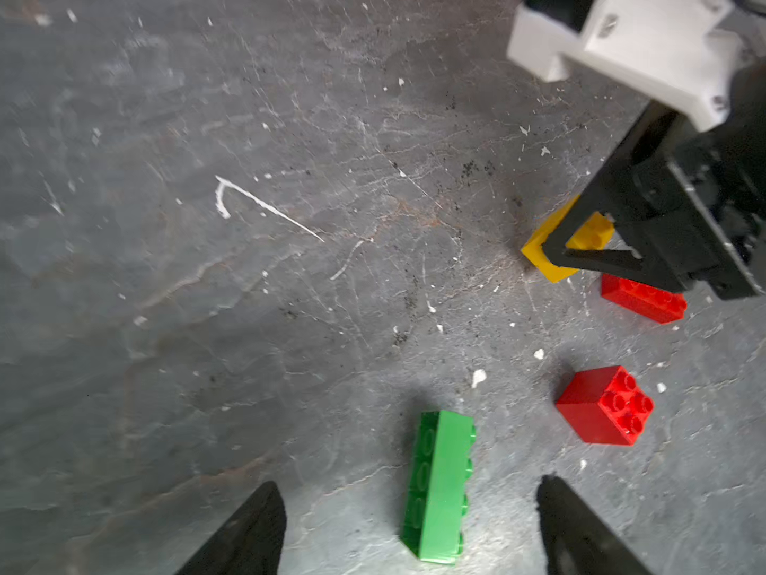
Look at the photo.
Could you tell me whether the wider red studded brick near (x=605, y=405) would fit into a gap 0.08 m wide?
yes

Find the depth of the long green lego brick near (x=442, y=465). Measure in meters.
0.173 m

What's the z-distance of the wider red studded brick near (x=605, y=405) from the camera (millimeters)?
207 mm

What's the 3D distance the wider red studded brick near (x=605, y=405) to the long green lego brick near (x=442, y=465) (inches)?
4.1 in

